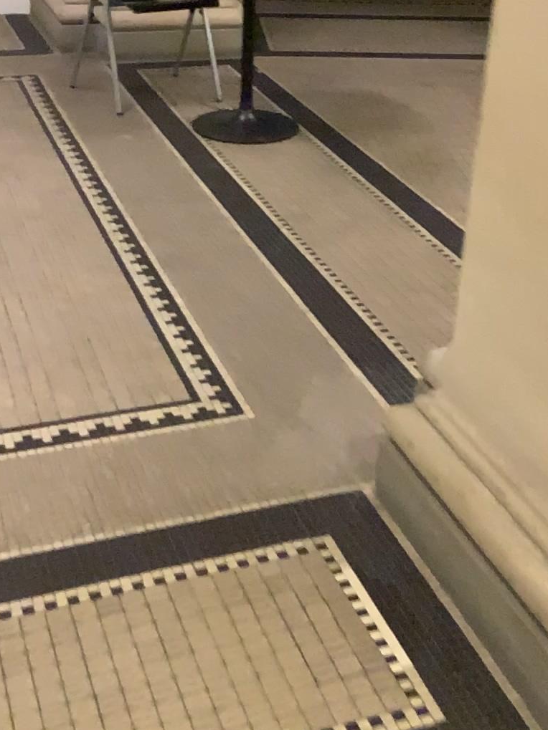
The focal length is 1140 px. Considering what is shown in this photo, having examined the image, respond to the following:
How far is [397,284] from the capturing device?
331cm

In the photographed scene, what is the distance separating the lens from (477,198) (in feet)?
6.59

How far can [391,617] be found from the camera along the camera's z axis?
2.09 m

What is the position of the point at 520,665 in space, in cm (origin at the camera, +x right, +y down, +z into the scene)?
(40, 49, 194)

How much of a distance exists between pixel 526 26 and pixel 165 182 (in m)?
2.31

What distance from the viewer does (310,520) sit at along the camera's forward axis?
2.33m

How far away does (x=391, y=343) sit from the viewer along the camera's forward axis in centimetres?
300

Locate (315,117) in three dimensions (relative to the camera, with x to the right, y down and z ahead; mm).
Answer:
(174, -1023, 4658)

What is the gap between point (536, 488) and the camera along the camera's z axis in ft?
6.53

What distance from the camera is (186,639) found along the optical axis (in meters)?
2.04

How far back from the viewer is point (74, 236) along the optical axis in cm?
351

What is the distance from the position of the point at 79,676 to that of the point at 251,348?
3.80 ft

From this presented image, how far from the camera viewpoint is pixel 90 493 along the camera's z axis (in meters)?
2.38

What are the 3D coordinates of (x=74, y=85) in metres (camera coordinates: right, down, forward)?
(-0.87, -1.22, 4.89)
